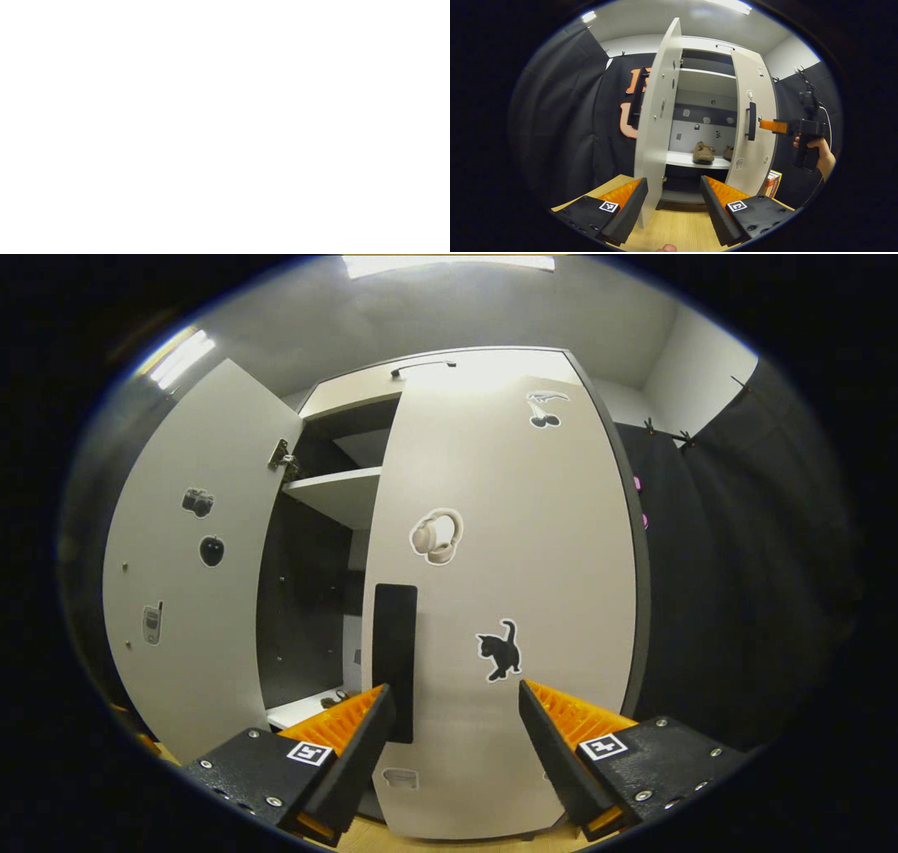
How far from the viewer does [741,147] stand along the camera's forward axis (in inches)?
13.36

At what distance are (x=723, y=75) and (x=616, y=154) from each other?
1033 millimetres

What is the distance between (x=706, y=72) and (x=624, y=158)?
3.120ft

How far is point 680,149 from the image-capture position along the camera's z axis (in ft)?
2.362

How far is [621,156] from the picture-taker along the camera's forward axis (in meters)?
0.885

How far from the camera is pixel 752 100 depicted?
35.0 centimetres

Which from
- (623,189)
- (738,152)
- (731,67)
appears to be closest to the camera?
(623,189)

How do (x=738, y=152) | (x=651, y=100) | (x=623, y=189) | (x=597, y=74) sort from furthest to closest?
(x=597, y=74)
(x=738, y=152)
(x=651, y=100)
(x=623, y=189)

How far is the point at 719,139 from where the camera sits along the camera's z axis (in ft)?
2.299

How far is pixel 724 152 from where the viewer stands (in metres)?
0.547

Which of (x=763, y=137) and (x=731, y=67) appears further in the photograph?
(x=731, y=67)

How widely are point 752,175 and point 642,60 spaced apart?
4.239 ft

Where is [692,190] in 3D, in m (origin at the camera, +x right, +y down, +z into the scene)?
(0.097, 0.368, 0.487)

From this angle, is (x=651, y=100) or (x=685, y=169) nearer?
(x=651, y=100)

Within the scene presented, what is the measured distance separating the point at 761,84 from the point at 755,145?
311mm

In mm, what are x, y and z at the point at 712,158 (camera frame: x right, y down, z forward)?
(157, 141, 418)

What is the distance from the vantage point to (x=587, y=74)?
0.596m

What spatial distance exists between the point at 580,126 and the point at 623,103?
1.418 ft

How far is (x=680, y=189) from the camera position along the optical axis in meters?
0.495

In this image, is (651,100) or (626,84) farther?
(626,84)

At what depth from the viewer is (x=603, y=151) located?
824mm

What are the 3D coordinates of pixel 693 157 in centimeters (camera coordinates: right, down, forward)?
(8.6, 14.3, 45.6)

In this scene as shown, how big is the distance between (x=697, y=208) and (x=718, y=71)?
3.241 ft
